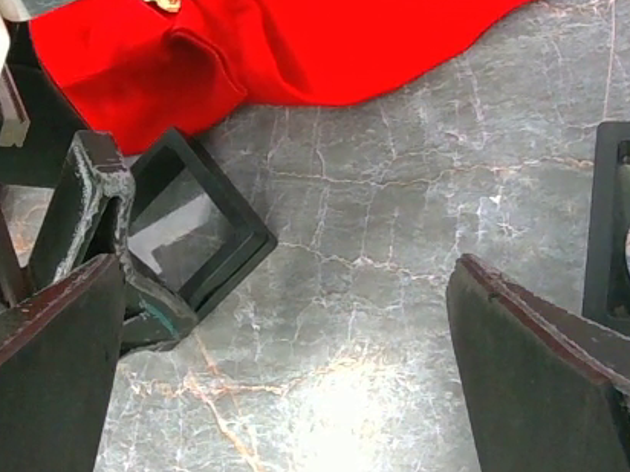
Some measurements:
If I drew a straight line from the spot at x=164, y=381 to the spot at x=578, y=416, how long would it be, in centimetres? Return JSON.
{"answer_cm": 22.2}
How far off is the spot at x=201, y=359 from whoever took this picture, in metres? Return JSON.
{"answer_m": 0.276}
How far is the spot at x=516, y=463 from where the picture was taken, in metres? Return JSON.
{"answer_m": 0.108}
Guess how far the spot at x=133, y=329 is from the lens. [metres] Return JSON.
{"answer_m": 0.237}
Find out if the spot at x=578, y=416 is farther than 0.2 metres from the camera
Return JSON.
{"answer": false}
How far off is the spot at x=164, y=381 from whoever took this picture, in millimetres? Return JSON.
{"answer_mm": 281}
